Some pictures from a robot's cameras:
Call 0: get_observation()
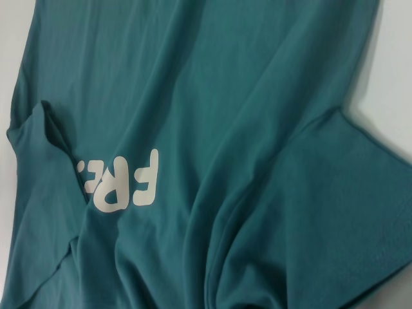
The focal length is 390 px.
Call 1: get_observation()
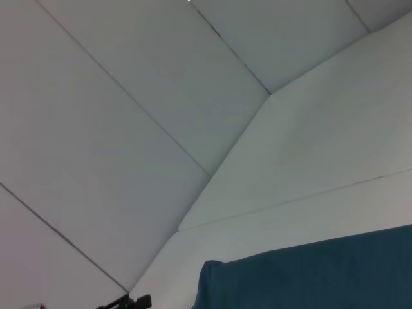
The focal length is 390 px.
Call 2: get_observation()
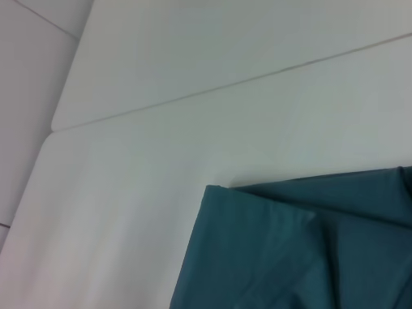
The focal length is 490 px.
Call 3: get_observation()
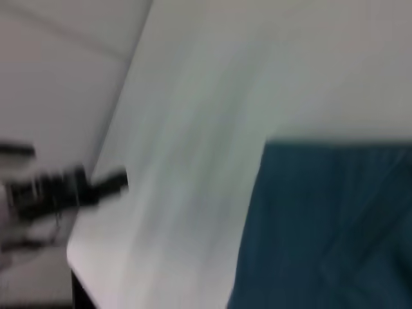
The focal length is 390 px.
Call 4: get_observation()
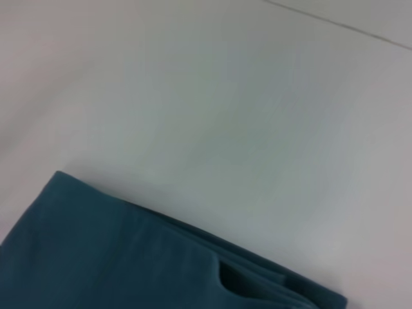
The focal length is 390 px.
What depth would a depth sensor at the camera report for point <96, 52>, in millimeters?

about 443 millimeters

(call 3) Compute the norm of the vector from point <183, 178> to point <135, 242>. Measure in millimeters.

about 134 millimeters

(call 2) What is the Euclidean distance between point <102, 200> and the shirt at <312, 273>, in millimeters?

about 391 millimeters

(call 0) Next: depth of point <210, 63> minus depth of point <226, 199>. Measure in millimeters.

about 42 millimeters

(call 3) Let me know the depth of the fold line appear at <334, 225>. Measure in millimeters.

about 325 millimeters

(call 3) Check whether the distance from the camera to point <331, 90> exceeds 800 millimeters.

no

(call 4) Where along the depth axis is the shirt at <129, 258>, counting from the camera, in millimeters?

about 300 millimeters

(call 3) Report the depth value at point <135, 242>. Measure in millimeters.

about 579 millimeters

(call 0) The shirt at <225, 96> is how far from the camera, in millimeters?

about 281 millimeters

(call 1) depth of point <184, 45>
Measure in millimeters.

about 1232 millimeters

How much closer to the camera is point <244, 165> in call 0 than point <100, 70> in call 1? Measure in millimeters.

830 millimeters

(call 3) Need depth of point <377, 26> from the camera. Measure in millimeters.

about 349 millimeters

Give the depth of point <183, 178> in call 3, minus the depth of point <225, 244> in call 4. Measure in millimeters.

235 millimeters

